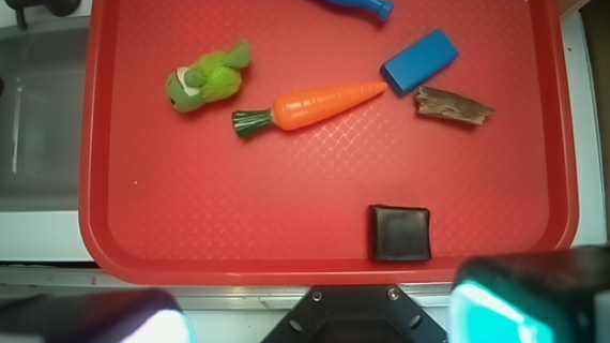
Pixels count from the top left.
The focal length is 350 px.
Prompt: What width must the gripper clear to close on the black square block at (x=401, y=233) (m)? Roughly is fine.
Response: In reality, the black square block at (x=401, y=233) is 0.04 m wide.

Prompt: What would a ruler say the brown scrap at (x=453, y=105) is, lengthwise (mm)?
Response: Tip to tip, the brown scrap at (x=453, y=105) measures about 63 mm.

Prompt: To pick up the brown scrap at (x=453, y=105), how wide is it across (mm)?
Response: To grasp the brown scrap at (x=453, y=105), the gripper must open about 21 mm.

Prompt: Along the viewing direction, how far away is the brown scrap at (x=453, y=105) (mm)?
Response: Seen from the camera, the brown scrap at (x=453, y=105) lies at a depth of 283 mm.

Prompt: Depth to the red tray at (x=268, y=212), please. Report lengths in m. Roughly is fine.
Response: The distance from the camera to the red tray at (x=268, y=212) is 0.29 m.

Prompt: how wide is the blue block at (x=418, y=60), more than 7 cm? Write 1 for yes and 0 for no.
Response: 0

